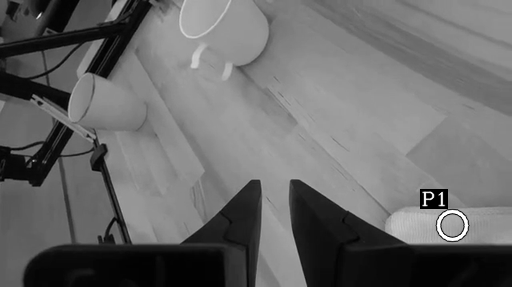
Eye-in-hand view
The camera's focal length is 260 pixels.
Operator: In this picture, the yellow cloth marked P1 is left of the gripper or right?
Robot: Right.
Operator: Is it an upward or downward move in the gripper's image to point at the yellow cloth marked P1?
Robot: Down.
